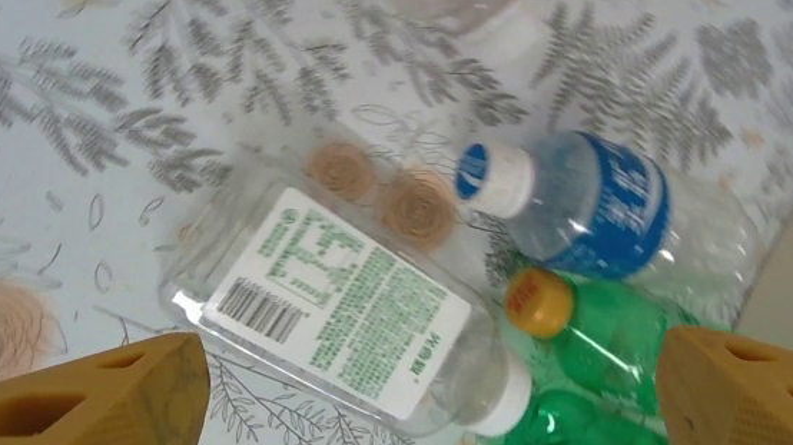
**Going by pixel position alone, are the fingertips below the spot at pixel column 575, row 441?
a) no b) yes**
a)

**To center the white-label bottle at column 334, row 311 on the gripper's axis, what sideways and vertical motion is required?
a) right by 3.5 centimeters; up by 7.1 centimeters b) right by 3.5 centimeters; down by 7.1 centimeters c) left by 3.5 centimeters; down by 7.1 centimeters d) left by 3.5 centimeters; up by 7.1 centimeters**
c)

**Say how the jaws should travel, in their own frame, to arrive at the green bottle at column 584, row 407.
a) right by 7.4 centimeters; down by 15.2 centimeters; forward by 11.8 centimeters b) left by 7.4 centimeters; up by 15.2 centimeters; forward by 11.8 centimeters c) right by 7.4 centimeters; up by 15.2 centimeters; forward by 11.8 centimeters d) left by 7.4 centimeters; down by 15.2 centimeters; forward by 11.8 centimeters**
a)

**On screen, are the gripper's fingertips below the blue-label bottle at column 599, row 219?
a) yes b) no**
a)

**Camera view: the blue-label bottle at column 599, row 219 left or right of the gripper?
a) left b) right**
b)

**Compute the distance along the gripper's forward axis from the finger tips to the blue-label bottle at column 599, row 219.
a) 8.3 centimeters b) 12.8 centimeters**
b)

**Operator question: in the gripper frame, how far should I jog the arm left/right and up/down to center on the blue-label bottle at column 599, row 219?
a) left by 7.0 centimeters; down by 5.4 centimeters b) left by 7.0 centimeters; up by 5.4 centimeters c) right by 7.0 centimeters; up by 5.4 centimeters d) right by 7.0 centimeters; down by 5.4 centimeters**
d)

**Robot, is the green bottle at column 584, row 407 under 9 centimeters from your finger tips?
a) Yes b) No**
b)

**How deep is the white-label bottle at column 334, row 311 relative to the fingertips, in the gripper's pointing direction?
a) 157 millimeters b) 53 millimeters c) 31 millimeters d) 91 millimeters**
d)

